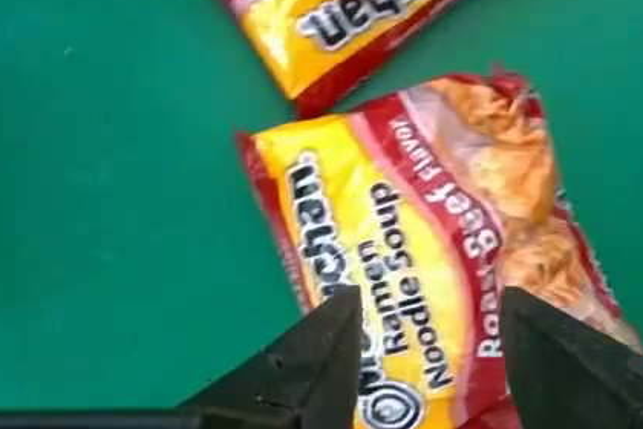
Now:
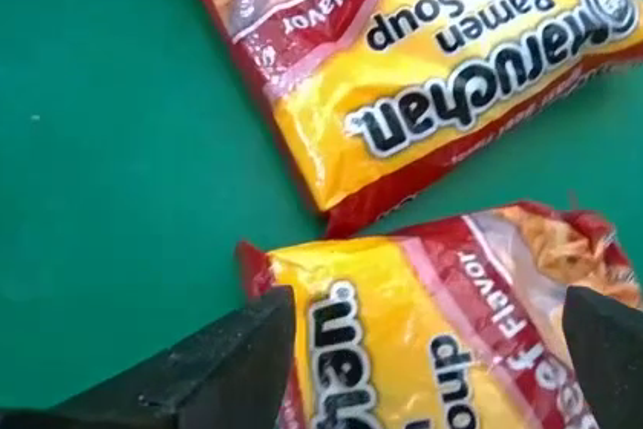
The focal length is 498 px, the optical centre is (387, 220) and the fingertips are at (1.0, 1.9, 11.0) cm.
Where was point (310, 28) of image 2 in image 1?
out of view
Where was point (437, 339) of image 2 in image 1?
[374, 185]
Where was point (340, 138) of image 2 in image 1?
[295, 40]
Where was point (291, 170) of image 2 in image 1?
[264, 69]
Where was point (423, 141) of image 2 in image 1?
[362, 33]
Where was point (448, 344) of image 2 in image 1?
[382, 188]
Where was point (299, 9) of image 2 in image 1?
out of view
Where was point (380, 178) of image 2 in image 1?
[332, 68]
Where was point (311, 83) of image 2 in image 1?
out of view
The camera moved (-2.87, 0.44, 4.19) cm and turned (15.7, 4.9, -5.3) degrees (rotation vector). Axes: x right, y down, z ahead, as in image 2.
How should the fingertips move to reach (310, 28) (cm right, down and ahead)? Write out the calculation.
Match in image 1: out of view, so can't triangulate
Depth by eye: about 12.8 cm
Right of the camera = (x - centre x) * depth / focal length = (310 - 387) * 12.8 / 498 = -2.0 cm
Down from the camera = (y - centre y) * depth / focal length = (28 - 220) * 12.8 / 498 = -4.9 cm
From the fingertips = (right, down, depth) - fingertips = (-2.0, -4.9, 12.8) - (1.0, 1.9, 11.0) = (-3.0, -6.8, 1.8) cm
If I closed now, would that point be between the fingertips? no
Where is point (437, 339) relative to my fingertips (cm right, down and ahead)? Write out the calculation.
Match in image 1: (374, 185)
Lens distortion: small
Corrected for the turn = (374, 185) rotated by (-15.7, -4.9, 5.3) degrees = (327, 320)
Parallax in x = 327 - 437 = -110 px
Pixels from centre = 327 - 387 = -60 px
Depth = (focal length * move right - pixels from centre * move ahead) / parallax = (498 * (-2.87) - (-60) * 4.19) / (-110) = (-1429.26 - (-251.4)) / (-110) = -1177.86 / (-110) = 10.7 cm
Right of the camera = (x - centre x) * depth / focal length = (437 - 387) * 10.7 / 498 = 1.1 cm
Down from the camera = (y - centre y) * depth / focal length = (339 - 220) * 10.7 / 498 = 2.6 cm
From the fingertips = (right, down, depth) - fingertips = (1.1, 2.6, 10.7) - (1.0, 1.9, 11.0) = (0.1, 0.7, -0.3) cm
If I closed now, would that point be between the fingertips? yes
